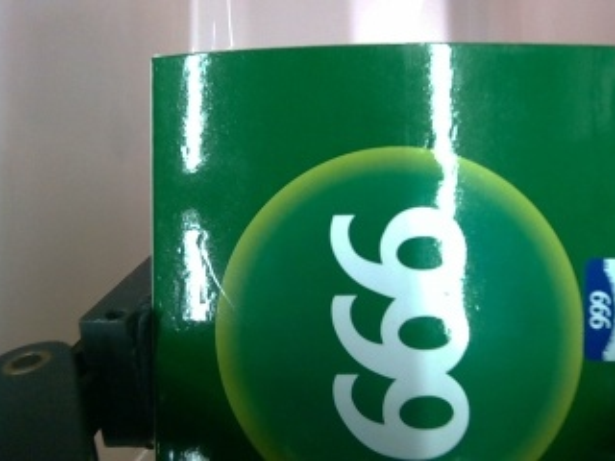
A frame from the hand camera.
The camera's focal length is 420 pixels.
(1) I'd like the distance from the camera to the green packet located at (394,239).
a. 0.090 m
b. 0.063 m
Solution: b.
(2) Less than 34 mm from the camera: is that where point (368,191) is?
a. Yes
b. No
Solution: b.
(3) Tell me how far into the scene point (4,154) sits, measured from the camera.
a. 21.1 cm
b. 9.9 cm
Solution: a.
